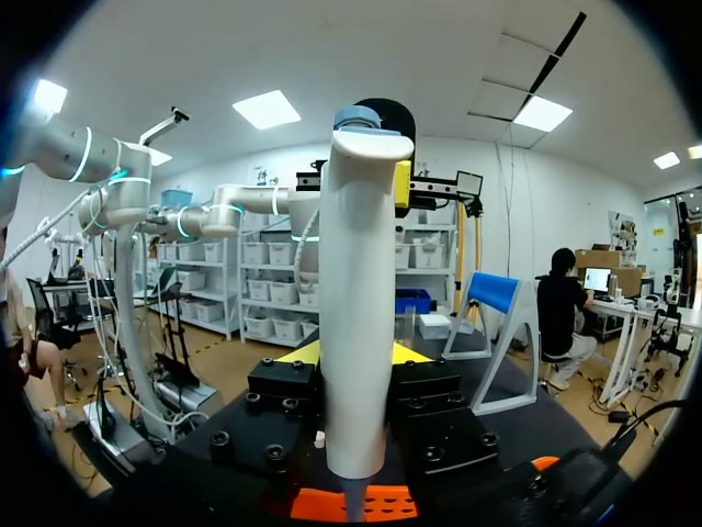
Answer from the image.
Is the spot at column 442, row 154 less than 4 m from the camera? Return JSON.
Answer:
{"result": true}
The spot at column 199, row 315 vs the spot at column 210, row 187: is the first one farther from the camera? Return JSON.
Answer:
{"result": false}
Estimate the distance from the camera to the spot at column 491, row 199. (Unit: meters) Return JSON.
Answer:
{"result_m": 2.48}
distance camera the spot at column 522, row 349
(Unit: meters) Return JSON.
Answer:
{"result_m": 2.06}
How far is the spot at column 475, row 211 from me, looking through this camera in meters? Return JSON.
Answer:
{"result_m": 2.08}
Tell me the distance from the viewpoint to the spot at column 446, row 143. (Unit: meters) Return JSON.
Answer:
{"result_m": 2.58}
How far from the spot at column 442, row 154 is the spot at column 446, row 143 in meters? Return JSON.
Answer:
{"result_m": 0.19}
